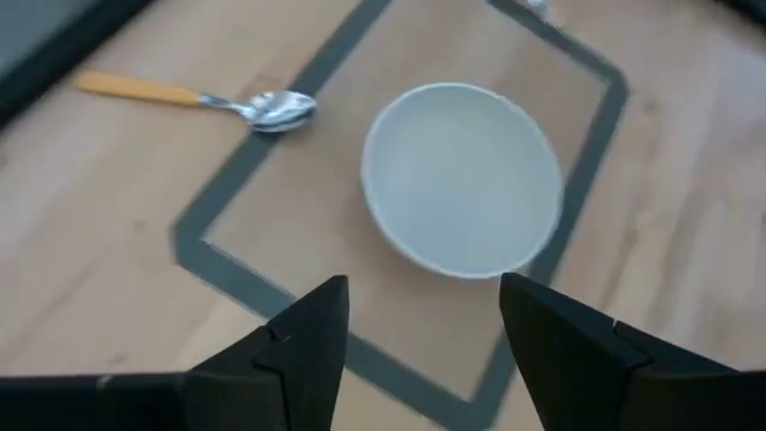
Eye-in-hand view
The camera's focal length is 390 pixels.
Q1. Could you work out how far sideways the hand has to go to line up with the bowl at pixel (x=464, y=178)?
A1. Approximately 5.8cm right.

Q2. How far to go forward till I'm level with the bowl?
A2. 23.7cm in the pointing direction.

